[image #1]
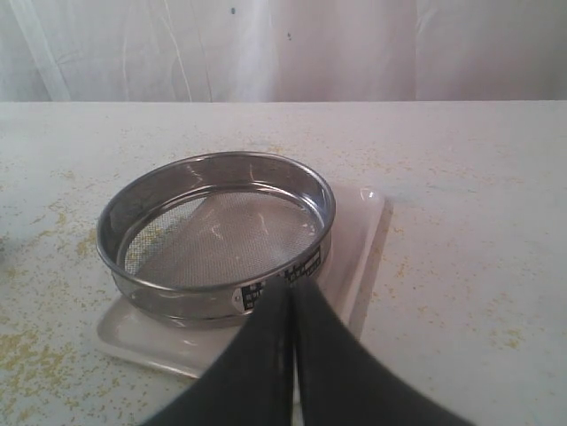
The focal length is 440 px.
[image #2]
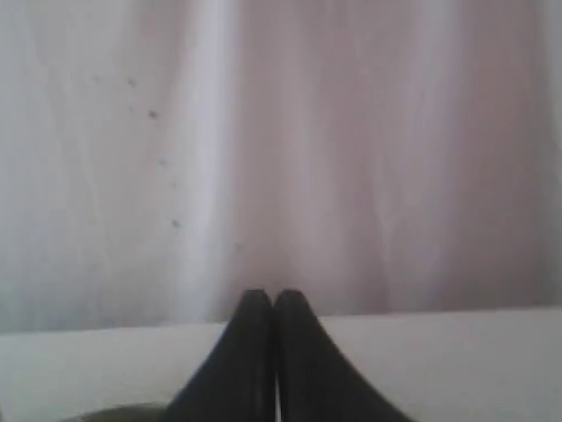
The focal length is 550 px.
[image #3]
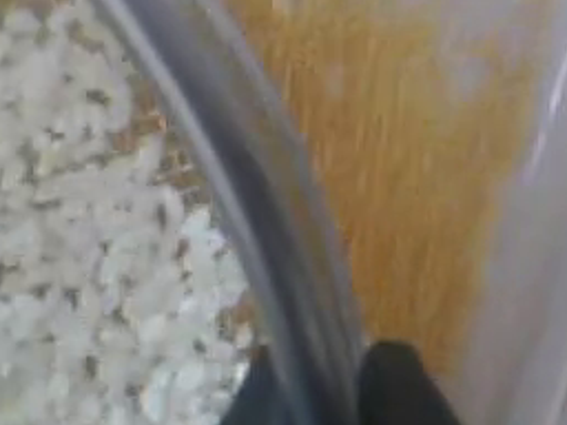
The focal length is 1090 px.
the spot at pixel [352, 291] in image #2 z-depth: 0.830 metres
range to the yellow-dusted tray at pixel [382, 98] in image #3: 0.167 metres
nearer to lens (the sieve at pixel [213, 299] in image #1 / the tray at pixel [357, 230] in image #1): the sieve
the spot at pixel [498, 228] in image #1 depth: 0.406 metres
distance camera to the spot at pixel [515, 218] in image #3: 0.167 metres
